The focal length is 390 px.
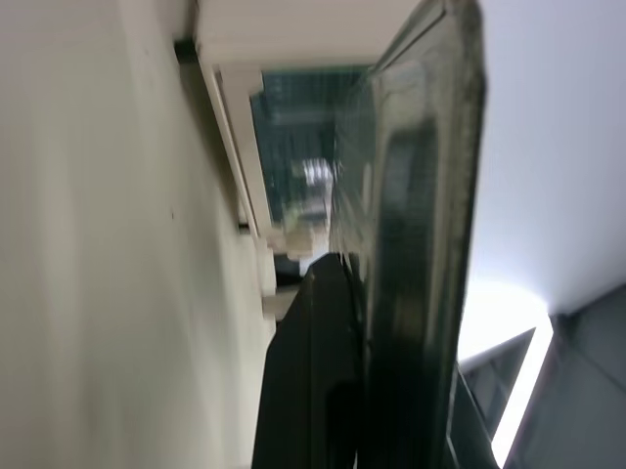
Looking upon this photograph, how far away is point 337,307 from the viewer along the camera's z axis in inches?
2.60
